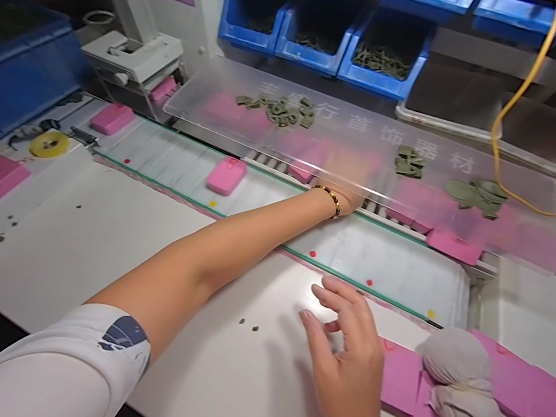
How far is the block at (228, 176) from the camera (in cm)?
44.8
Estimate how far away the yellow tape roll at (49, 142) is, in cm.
41.6
